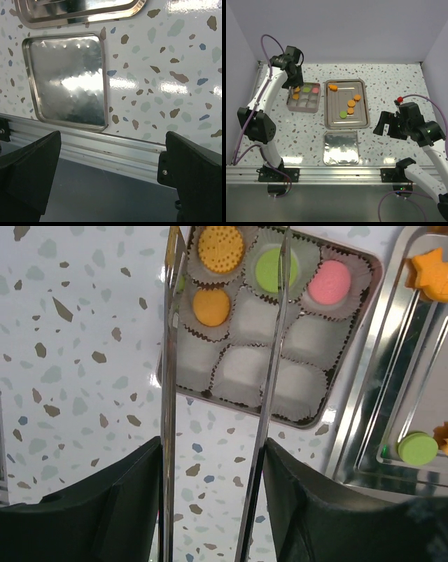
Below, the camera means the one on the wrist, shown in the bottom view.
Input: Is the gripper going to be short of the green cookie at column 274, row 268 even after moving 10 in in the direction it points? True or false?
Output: False
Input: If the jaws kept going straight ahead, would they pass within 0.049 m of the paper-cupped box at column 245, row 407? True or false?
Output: False
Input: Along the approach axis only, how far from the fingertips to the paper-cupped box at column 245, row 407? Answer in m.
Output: About 0.121 m
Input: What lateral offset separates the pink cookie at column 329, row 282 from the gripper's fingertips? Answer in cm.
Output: 11.6 cm right
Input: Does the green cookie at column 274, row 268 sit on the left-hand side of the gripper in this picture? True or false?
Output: False
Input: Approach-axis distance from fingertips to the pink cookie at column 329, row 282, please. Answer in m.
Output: About 0.199 m
